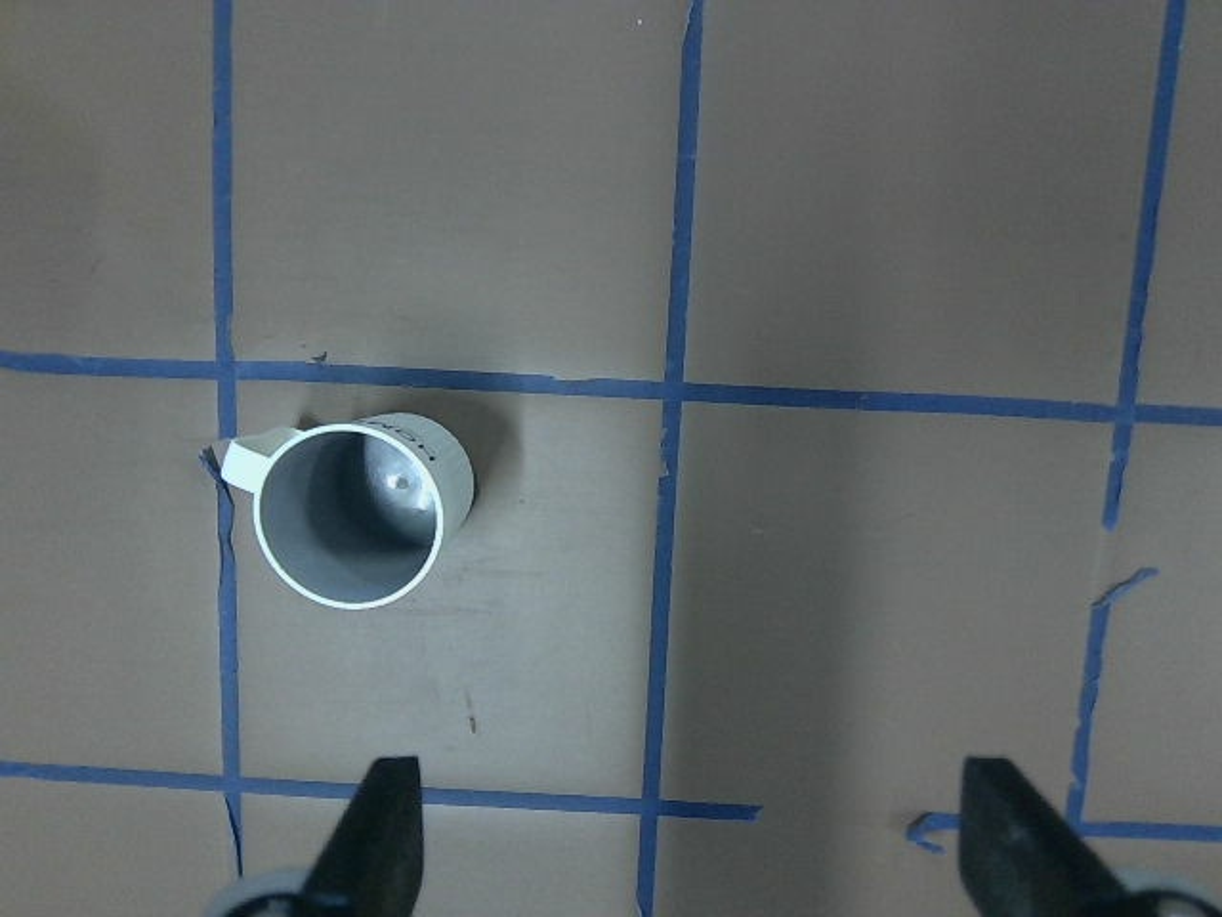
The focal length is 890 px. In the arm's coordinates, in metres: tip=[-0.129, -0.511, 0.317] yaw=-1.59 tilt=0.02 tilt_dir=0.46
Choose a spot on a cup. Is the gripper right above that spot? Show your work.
Cup: pixel (363, 497)
Where the gripper would land: (649, 511)
Gap right in the image ≈ -0.156 m
Gap up in the image ≈ 0.010 m
Image right, in the arm's axes = (cos(yaw), sin(yaw)) = (cos(-1.59), sin(-1.59)) = (-0.019, -1.000)
Image up, in the arm's axes = (-sin(yaw), cos(yaw)) = (1.000, -0.019)
Move = gap right · image right + gap up · image up = -0.156 · (-0.019, -1.000) + 0.010 · (1.000, -0.019) = (0.013, 0.156) m
New position = tip + move = (-0.129, -0.511) + (0.013, 0.156) = (-0.116, -0.355) m
Length of the move = √(0.013² + 0.156²) = 0.157 m
Lined up (within 0.02 m)? 0.157 ≥ 0.02, so no
